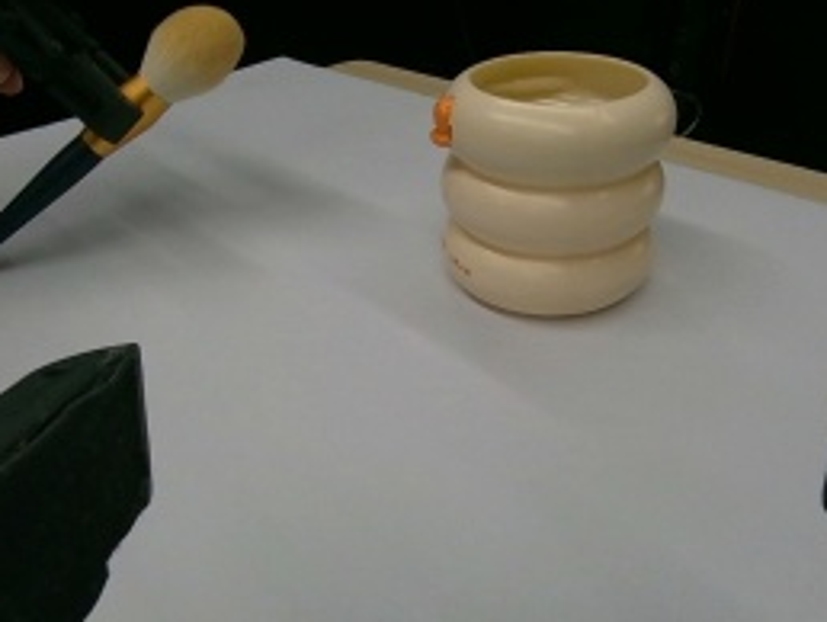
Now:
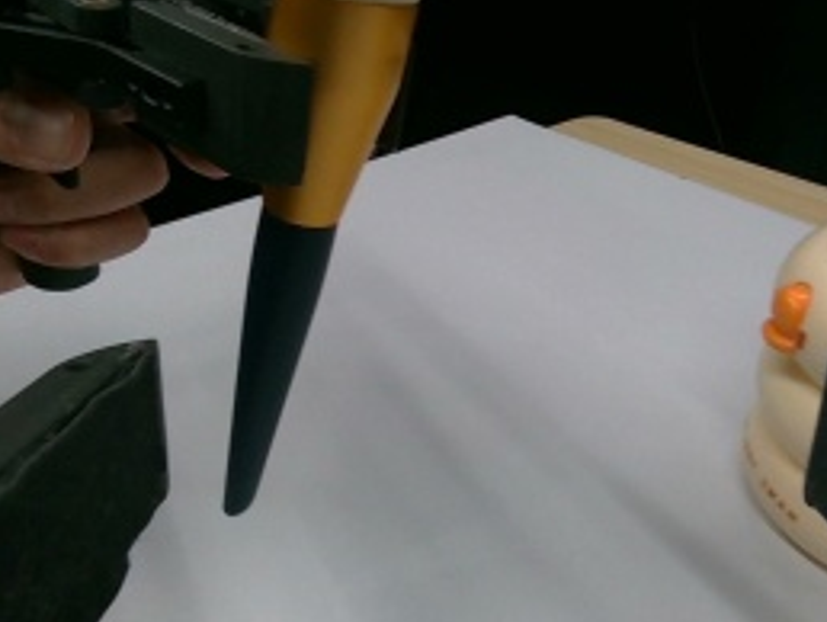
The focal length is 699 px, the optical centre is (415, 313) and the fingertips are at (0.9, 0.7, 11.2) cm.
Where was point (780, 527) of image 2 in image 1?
[463, 286]
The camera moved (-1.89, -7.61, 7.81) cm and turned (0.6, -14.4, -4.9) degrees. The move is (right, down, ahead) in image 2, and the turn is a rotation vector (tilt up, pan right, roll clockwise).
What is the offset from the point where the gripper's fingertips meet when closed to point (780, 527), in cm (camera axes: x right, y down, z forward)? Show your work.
Same point in image 1: (463, 286)
Lens distortion: small
Without the rotation = (463, 286) rotated by (-0.6, 14.4, 4.9) degrees = (648, 304)
Parallax in y = 304 - 527 = -223 px
Pixels from centre = 304 - 313 = -9 px
Depth = (focal length * move down - pixels from centre * move ahead) / parallax = (699 * (-7.61) - (-9) * 7.81) / (-223) = (-5319.39 - (-70.29)) / (-223) = -5249.1 / (-223) = 23.5 cm
Right of the camera ≈ 12.4 cm
Down from the camera ≈ 7.3 cm
From the fingertips = (right, down, depth) - fingertips = (12.4, 7.3, 23.5) - (0.9, 0.7, 11.2) = (11.5, 6.6, 12.3) cm
Is that point where the fingertips would close? no
